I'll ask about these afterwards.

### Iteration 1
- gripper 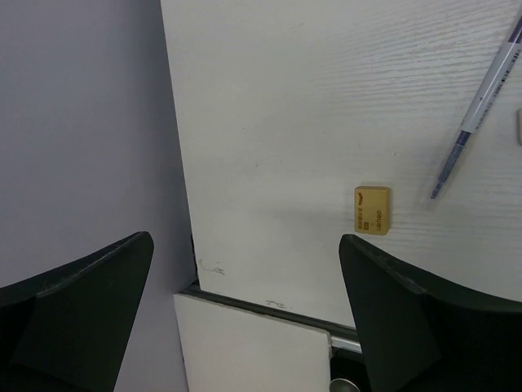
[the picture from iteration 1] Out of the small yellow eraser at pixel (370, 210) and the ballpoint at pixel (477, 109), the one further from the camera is the small yellow eraser.

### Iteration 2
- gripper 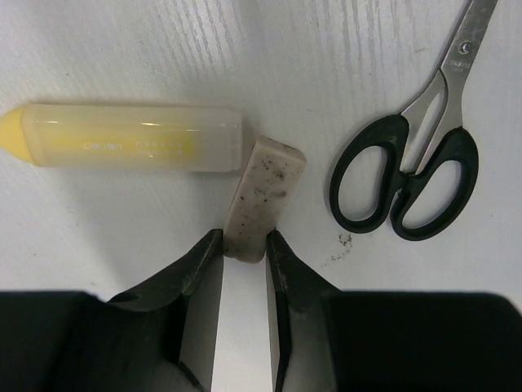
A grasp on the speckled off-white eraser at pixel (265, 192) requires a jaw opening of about 0.8 in.
